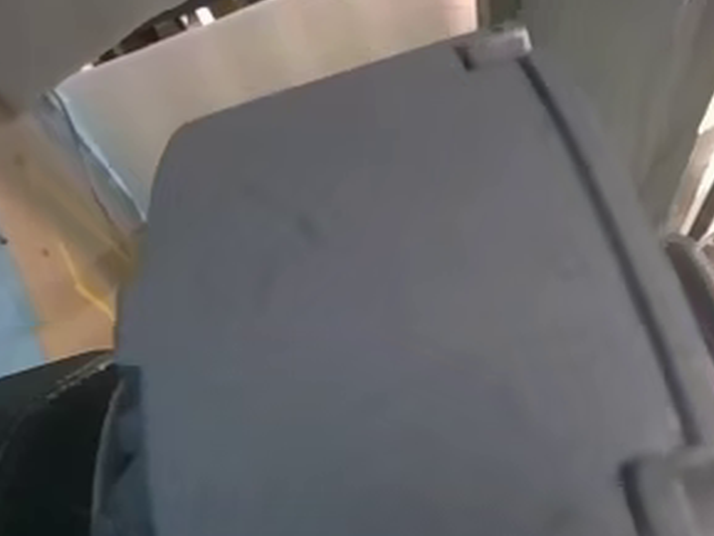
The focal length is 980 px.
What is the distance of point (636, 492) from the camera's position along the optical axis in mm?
63

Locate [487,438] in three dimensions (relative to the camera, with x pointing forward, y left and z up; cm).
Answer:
(6.6, -0.9, -1.2)

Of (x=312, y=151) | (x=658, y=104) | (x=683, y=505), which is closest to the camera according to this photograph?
(x=683, y=505)

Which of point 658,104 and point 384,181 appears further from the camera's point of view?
point 658,104

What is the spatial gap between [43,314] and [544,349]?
1.709 feet

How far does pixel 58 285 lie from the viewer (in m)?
0.622

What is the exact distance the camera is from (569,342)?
6.9cm

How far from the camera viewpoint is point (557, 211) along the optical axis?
2.96 inches

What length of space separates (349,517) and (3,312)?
462 mm

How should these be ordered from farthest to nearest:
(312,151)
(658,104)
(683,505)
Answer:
1. (658,104)
2. (312,151)
3. (683,505)

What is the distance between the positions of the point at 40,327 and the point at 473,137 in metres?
0.491

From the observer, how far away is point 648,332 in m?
0.068

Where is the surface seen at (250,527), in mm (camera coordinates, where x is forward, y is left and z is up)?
(66, 7, -18)

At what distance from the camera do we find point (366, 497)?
0.215ft

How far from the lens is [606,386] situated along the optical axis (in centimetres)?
6.6

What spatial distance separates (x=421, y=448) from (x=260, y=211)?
1.06 inches

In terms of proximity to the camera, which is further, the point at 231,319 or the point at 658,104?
the point at 658,104

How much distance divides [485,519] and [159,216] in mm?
40

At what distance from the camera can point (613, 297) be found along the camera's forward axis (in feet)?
0.229

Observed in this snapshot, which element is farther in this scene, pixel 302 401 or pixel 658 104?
pixel 658 104

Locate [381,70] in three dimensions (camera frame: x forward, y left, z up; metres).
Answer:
(0.091, -0.002, 0.018)

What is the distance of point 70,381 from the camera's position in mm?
85
